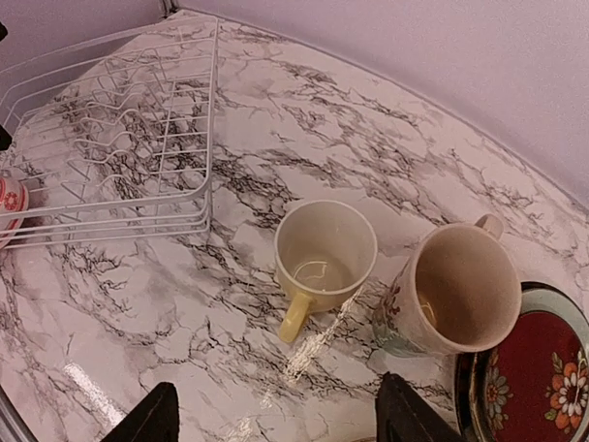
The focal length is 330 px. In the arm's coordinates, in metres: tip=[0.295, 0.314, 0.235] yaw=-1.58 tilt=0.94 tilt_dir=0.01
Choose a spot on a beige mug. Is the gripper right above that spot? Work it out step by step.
Beige mug: pixel (451, 300)
Spot straight below the gripper: (277, 395)
Offset right in the picture ≈ 0.163 m
Offset up in the picture ≈ 0.072 m
Picture right, in the arm's axes = (cos(yaw), sin(yaw)) = (cos(-1.58), sin(-1.58)) = (-0.009, -1.000)
Picture up, in the arm's axes = (-sin(yaw), cos(yaw)) = (1.000, -0.009)
Move = offset right * picture right + offset up * picture up = 0.163 * (-0.009, -1.000) + 0.072 * (1.000, -0.009) = (0.071, -0.164) m
Target = tip + move = (0.295, 0.314) + (0.071, -0.164) = (0.366, 0.150) m
Length of the move = sqrt(0.071^2 + (-0.164)^2) = 0.179 m
Lined up (within 0.02 m)? 0.179 >= 0.02, so no
